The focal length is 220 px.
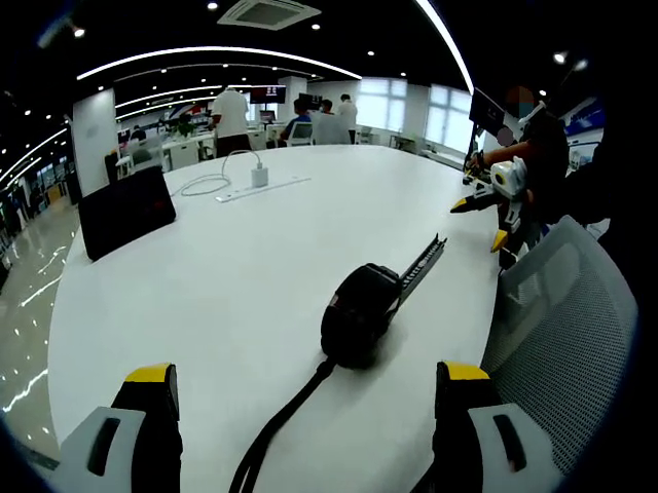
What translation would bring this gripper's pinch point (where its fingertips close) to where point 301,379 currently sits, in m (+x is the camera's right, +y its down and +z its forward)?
(-0.019, 0.052, 0.065)

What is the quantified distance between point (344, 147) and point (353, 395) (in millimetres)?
1473

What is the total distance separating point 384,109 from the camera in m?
4.622

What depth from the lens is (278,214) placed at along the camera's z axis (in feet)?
1.440

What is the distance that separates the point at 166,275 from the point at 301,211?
11.65 inches

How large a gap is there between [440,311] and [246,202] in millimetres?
447

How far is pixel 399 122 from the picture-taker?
453.7 cm

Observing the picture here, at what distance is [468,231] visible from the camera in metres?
0.457

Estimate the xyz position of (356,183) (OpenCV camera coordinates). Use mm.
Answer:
(120, -240, 651)

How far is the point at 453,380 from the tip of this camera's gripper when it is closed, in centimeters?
7.1

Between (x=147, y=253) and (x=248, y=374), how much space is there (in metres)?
0.300

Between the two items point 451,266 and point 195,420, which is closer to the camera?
point 195,420

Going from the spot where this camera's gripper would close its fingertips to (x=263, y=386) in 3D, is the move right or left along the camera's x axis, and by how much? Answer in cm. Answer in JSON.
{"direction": "left", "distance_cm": 5.3}

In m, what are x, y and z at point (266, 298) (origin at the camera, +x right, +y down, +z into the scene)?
(-0.062, 0.047, 0.258)

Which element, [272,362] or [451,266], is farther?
[451,266]

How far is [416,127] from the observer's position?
4354mm

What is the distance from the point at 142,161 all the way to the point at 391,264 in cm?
297.8

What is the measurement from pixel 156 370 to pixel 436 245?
41.6cm

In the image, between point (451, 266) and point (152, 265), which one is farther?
point (451, 266)

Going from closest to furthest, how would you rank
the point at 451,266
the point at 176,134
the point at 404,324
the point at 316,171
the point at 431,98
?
the point at 404,324 < the point at 451,266 < the point at 316,171 < the point at 176,134 < the point at 431,98

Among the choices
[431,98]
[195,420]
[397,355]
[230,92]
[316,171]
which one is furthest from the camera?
[431,98]

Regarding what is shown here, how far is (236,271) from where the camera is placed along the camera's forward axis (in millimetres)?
291

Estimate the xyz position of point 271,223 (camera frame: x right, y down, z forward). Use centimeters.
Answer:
(-8.7, -6.9, 40.4)

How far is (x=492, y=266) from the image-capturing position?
34.3 cm

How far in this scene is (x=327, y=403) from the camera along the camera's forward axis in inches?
6.43

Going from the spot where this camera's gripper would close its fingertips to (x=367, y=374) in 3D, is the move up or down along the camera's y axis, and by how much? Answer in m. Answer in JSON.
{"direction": "down", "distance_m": 0.052}

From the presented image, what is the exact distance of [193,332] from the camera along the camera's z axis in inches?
8.12
